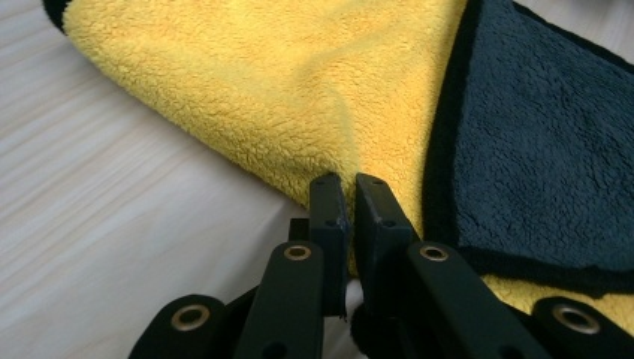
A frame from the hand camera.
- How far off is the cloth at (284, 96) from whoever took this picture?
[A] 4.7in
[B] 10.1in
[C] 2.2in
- [A]
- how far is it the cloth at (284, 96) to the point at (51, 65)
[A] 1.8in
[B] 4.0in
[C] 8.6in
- [B]
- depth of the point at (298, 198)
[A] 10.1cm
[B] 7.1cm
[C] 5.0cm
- [A]
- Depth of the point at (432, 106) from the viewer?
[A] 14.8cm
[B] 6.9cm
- [A]
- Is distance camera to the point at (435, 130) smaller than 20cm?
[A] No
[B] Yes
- [B]
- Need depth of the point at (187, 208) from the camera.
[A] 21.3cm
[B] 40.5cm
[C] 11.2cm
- [C]
